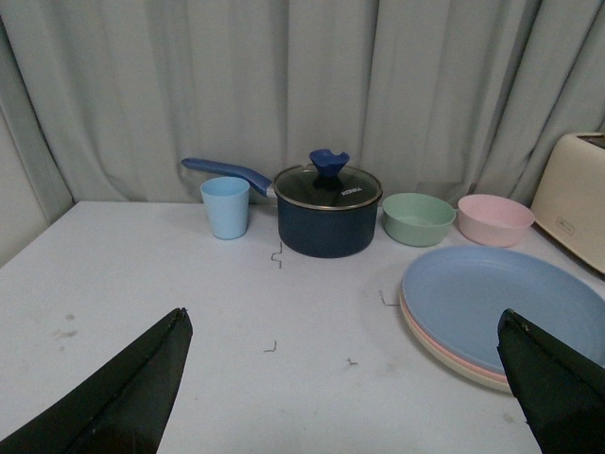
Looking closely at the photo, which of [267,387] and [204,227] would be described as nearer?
[267,387]

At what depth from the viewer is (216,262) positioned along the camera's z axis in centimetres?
56.0

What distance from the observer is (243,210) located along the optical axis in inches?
23.58

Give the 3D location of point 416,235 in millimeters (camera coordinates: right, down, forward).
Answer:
(178, 5, 588)

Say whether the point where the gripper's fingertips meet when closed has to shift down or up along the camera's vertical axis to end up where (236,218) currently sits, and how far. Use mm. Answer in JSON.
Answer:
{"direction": "up", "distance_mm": 43}

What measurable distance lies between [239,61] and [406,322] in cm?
43.2

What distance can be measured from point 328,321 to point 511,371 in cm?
37.2

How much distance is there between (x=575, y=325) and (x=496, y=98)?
1.167 ft

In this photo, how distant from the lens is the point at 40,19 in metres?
0.514

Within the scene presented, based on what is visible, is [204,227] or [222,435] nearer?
[222,435]

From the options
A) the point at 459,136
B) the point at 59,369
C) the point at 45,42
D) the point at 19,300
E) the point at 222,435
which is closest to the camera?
the point at 222,435

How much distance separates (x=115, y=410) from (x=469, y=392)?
0.390 metres

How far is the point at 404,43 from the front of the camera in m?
0.537

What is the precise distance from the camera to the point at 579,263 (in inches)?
22.86

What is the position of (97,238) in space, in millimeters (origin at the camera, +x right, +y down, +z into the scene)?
(-332, 10, 610)

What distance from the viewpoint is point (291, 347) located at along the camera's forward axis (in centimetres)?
42.3

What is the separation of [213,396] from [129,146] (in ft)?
1.496

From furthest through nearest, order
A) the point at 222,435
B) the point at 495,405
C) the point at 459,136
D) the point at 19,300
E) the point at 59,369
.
1. the point at 459,136
2. the point at 19,300
3. the point at 59,369
4. the point at 495,405
5. the point at 222,435

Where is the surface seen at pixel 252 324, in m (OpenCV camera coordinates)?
(-0.059, 0.110, 0.452)

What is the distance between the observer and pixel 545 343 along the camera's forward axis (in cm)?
8.4

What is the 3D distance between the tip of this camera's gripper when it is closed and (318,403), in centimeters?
30.0

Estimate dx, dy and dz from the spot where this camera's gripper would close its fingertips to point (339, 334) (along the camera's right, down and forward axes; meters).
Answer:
(0.035, 0.097, 0.338)

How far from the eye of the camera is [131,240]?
1.988 feet

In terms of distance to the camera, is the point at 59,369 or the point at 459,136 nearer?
the point at 59,369

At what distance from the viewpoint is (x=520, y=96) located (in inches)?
23.31

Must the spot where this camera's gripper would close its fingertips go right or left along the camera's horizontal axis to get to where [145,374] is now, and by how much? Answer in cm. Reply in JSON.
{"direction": "left", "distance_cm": 4.1}

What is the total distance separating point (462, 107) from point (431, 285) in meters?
0.308
